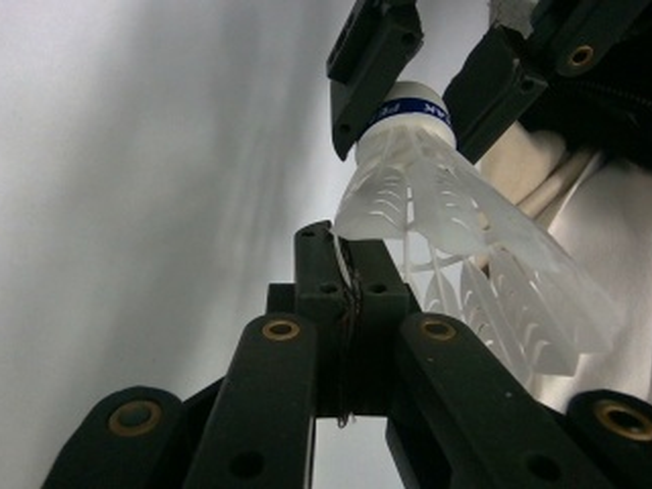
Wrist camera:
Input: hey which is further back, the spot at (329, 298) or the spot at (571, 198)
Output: The spot at (571, 198) sits farther back.
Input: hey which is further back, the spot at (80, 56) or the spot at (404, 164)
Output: The spot at (80, 56) sits farther back.
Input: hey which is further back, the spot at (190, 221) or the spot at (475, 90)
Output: The spot at (190, 221) sits farther back.
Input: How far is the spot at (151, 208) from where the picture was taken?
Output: Roughly 7.2 inches.
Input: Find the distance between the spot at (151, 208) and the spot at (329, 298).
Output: approx 5.0 inches
